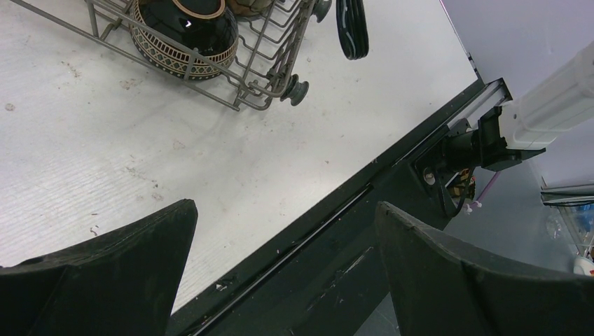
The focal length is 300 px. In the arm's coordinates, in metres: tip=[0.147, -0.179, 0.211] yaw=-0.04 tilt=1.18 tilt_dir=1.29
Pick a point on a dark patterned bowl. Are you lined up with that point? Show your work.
Dark patterned bowl: at (197, 22)
Where the gripper would land if it went straight down: (196, 224)
Error right in the image ≈ -0.032 m
Error up in the image ≈ 0.181 m
Image right, in the arm's axes = (cos(yaw), sin(yaw)) = (cos(-0.04), sin(-0.04)) = (0.999, -0.040)
Image up, in the arm's axes = (-sin(yaw), cos(yaw)) = (0.040, 0.999)
Move = error right × image right + error up × image up = -0.032 × (0.999, -0.040) + 0.181 × (0.040, 0.999) = (-0.025, 0.182) m
New position = tip + move = (0.147, -0.179) + (-0.025, 0.182) = (0.122, 0.003) m
Distance to move = √((-0.025)² + 0.182²) = 0.184 m
Lined up (within 0.02 m)? 0.184 ≥ 0.02, so no
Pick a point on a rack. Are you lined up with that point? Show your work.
Rack: at (269, 31)
Where the gripper would land if it went straight down: (196, 224)
Error right in the image ≈ 0.073 m
Error up in the image ≈ 0.261 m
Image right, in the arm's axes = (cos(yaw), sin(yaw)) = (cos(-0.04), sin(-0.04)) = (0.999, -0.040)
Image up, in the arm's axes = (-sin(yaw), cos(yaw)) = (0.040, 0.999)
Move = error right × image right + error up × image up = 0.073 × (0.999, -0.040) + 0.261 × (0.040, 0.999) = (0.083, 0.258) m
New position = tip + move = (0.147, -0.179) + (0.083, 0.258) = (0.230, 0.079) m
Distance to move = √(0.083² + 0.258²) = 0.271 m
Lined up (within 0.02 m)? 0.271 ≥ 0.02, so no
